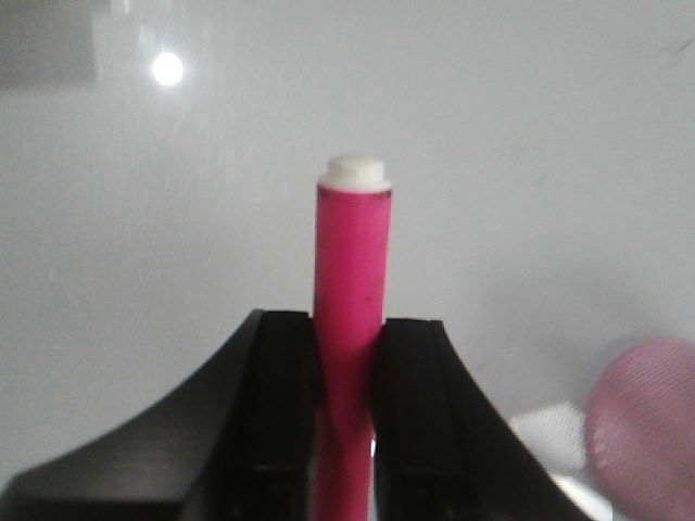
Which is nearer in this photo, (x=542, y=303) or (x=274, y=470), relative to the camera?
(x=274, y=470)

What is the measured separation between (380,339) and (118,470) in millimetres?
55

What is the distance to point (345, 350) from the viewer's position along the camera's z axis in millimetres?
105

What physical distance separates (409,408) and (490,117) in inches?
7.25

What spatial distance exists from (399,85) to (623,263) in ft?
0.42

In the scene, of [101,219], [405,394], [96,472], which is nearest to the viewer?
[96,472]

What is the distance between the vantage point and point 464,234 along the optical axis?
23.6cm

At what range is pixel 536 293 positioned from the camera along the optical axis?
23.7 cm

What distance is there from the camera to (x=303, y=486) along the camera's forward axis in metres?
0.08

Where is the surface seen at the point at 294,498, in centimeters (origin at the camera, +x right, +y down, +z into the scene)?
(-0.7, 3.6, 7.5)

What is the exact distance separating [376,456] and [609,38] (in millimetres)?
232

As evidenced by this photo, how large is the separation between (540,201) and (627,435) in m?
0.10

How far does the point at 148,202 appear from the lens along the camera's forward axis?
8.89 inches

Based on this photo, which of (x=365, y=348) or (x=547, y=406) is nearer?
(x=365, y=348)

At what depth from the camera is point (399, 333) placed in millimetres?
106

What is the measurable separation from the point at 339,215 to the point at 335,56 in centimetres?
16.0

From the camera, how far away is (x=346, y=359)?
106mm

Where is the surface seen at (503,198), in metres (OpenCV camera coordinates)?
(0.069, -0.017, 0.239)

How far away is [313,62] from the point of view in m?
0.24

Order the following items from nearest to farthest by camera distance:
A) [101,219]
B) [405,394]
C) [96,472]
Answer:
[96,472] → [405,394] → [101,219]

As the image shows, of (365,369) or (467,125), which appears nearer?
(365,369)

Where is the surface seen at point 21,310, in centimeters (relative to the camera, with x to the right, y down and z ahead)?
(-13.3, 3.0, 21.8)

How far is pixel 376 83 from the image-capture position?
23.8 centimetres
